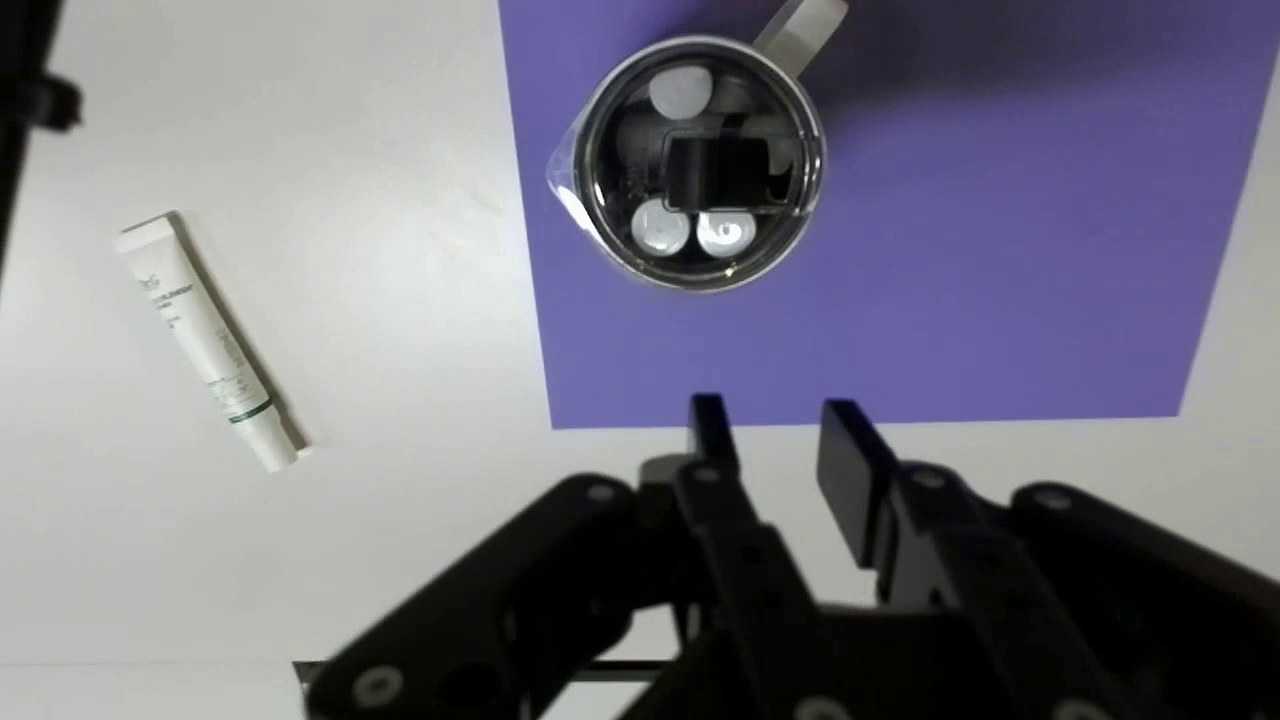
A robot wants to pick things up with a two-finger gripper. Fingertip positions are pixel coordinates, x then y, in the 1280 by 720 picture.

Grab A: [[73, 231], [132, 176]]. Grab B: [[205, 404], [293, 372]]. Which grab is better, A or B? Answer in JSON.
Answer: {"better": "B", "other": "misses"}

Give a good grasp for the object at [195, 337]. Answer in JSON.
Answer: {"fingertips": [[175, 346], [268, 349]]}

